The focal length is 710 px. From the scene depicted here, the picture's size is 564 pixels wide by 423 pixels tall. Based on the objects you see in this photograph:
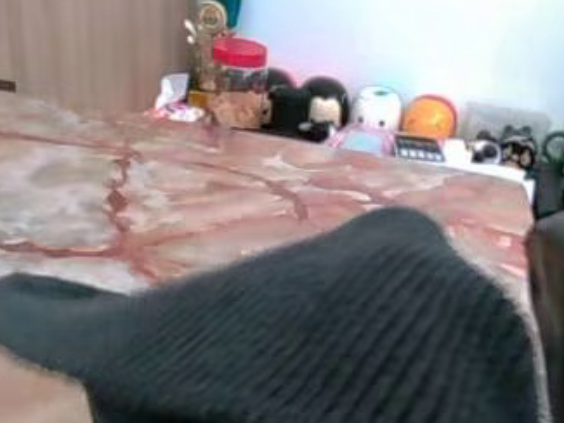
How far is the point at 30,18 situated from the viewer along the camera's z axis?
91.0cm

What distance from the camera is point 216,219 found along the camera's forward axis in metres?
0.539

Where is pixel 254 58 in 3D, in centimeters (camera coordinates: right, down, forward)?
(-4.1, -25.0, 118.4)

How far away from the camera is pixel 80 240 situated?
1.585ft

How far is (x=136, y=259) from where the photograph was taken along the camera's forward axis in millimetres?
465

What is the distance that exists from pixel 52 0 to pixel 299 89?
0.482m

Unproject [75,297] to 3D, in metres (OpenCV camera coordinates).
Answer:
(-0.031, 0.013, 0.111)

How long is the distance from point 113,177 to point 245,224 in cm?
13.5

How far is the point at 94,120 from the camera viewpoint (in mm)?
758

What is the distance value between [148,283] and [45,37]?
0.606 m

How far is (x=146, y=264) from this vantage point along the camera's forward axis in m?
0.458

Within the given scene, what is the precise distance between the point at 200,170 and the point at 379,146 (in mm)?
525

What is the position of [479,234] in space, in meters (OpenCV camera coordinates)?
(0.164, 0.019, 0.563)

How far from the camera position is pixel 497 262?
51.4 cm

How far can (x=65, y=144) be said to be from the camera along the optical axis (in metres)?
0.673

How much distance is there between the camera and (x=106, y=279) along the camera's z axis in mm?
435
